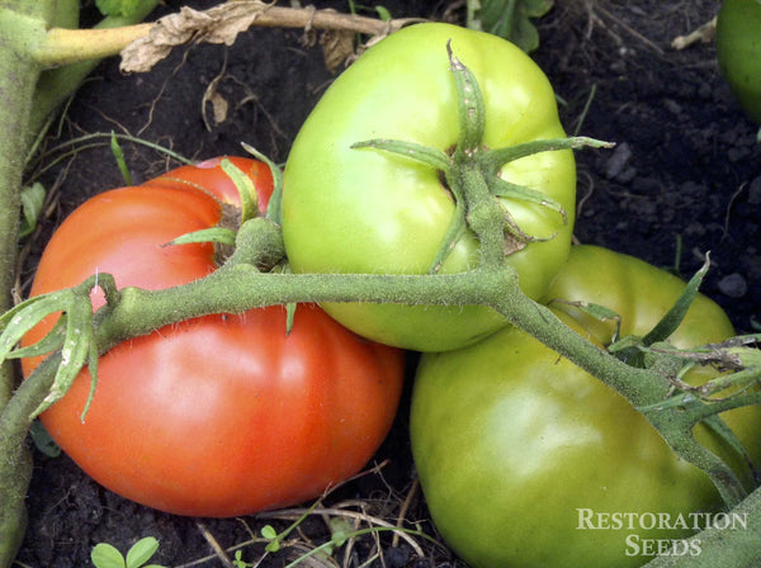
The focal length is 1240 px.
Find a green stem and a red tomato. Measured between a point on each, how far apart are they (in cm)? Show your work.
Green stem: at (409, 288), depth ≈ 26.0 cm
Red tomato: at (209, 368), depth ≈ 29.0 cm
Offset across the image ≈ 5.0 cm
Depth offset = 29.0 − 26.0 = 3.0 cm
Total distance = √(offset across the image² + depth offset²) = √(5.0² + 3.0²) = 5.8 cm
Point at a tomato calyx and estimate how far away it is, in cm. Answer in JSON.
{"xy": [481, 176], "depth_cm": 27.5}
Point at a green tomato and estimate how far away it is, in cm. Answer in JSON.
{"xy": [412, 192], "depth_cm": 27.2}
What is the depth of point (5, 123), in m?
0.33
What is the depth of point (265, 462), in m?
0.30
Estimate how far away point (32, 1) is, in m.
0.34
